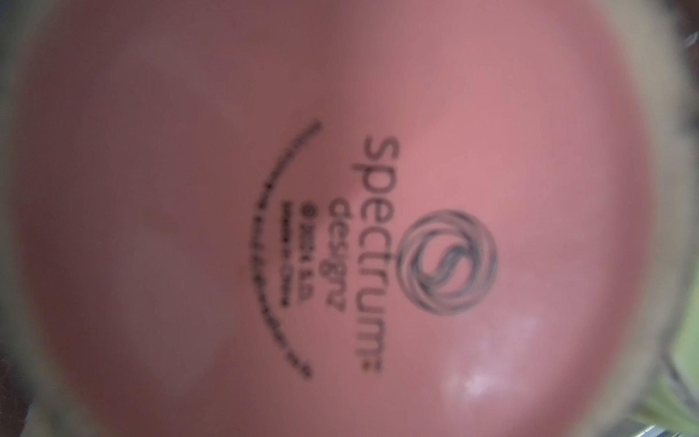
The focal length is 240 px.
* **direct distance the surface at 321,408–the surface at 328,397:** 0.3 centimetres
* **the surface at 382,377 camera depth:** 4.3 centimetres
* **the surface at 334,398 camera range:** 5.5 centimetres
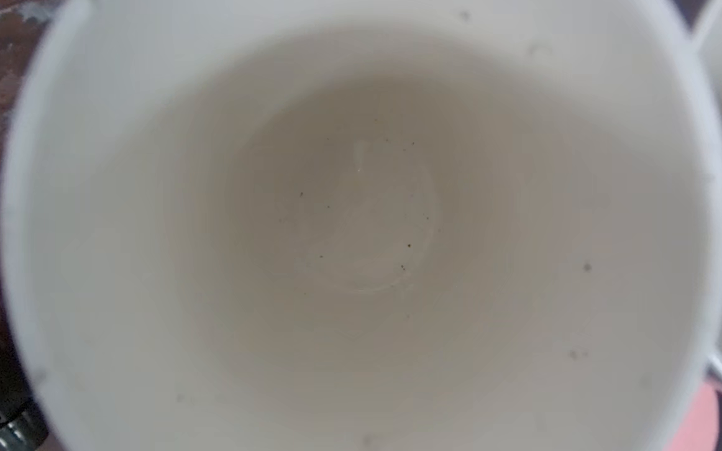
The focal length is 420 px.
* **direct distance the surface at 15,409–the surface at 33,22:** 12.2 centimetres
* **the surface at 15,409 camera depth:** 13.9 centimetres
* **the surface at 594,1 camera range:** 4.8 centimetres
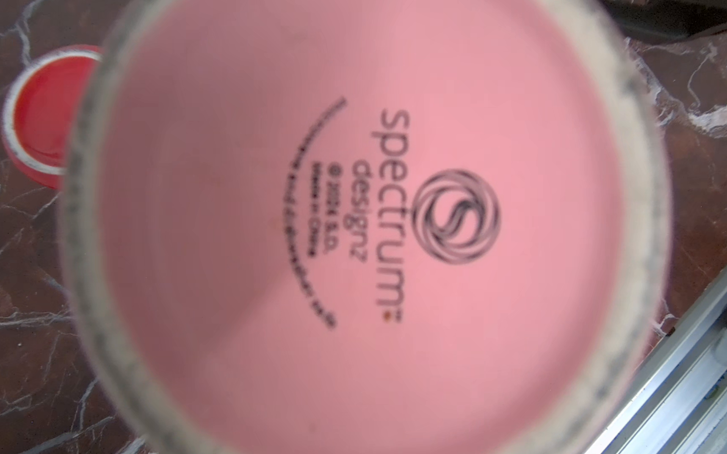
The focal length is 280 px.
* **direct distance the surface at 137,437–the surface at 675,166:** 49.9 centimetres
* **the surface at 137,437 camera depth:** 22.6 centimetres
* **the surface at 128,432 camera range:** 22.7 centimetres
